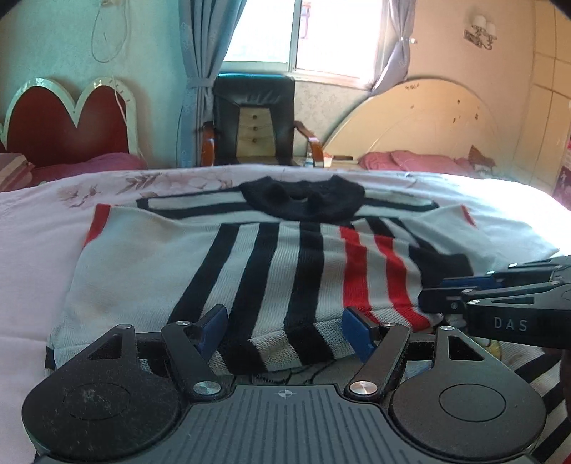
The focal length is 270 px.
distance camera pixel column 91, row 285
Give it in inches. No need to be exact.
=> 6 in
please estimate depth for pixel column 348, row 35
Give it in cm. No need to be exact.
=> 124 cm
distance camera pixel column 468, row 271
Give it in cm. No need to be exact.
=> 22 cm
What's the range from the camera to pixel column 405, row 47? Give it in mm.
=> 1200 mm
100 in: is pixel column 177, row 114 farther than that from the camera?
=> no
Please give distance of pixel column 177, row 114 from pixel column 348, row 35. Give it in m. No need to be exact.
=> 1.15 m
